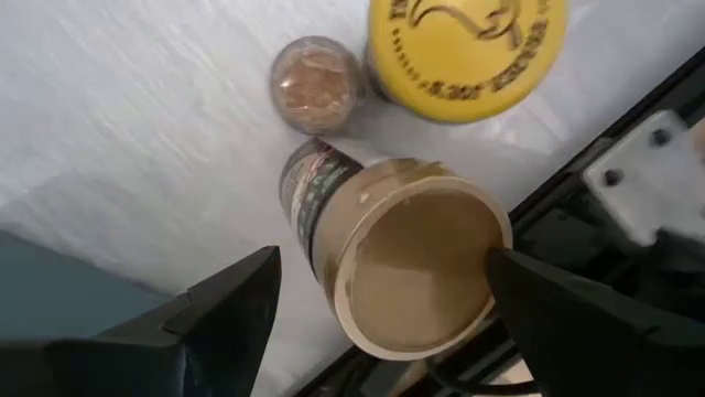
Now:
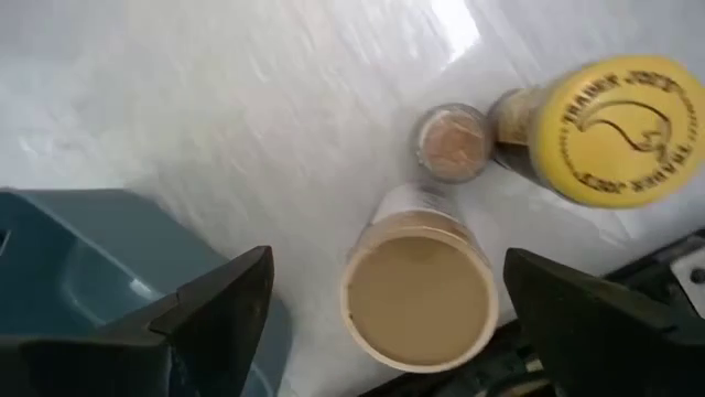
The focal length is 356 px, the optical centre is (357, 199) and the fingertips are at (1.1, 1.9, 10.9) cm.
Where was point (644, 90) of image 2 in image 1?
out of view
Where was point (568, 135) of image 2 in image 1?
[400, 35]
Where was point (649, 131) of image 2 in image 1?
[490, 11]
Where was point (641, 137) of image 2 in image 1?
[484, 19]
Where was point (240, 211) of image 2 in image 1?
[118, 216]
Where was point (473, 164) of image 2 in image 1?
[342, 106]
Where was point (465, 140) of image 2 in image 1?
[325, 79]
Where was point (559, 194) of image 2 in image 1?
[416, 115]
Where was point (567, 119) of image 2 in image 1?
[394, 16]
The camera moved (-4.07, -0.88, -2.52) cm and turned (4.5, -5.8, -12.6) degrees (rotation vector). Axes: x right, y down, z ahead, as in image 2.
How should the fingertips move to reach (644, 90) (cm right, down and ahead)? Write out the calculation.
Same point in image 1: out of view, so can't triangulate
Depth ≈ 10.7 cm
Right of the camera = (x - centre x) · depth / focal length = (644 - 357) · 10.7 / 356 = 8.6 cm
Down from the camera = (y - centre y) · depth / focal length = (90 - 199) · 10.7 / 356 = -3.3 cm
From the fingertips = (right, down, depth) - fingertips = (8.6, -3.3, 10.7) - (1.1, 1.9, 10.9) = (7.5, -5.2, -0.2) cm
Between the fingers? no
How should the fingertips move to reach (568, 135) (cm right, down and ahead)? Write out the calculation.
Same point in image 1: (400, 35)
Lens distortion: small
Without the rotation = (400, 35) rotated by (-4.5, 5.8, 12.6) degrees = (467, 81)
Shift in x = 467 - 568 = -101 px
Pixels from centre = 467 - 357 = 110 px
Depth = (focal length · move right - pixels from centre · move ahead) / shift = (356 · (-4.07) - 110 · (-2.52)) / (-101) = (-1448.92 - (-277.2)) / (-101) = -1171.72 / (-101) = 11.6 cm
Right of the camera = (x - centre x) · depth / focal length = (568 - 357) · 11.6 / 356 = 6.9 cm
Down from the camera = (y - centre y) · depth / focal length = (135 - 199) · 11.6 / 356 = -2.1 cm
From the fingertips = (right, down, depth) - fingertips = (6.9, -2.1, 11.6) - (1.1, 1.9, 10.9) = (5.8, -4.0, 0.7) cm
Between the fingers? no
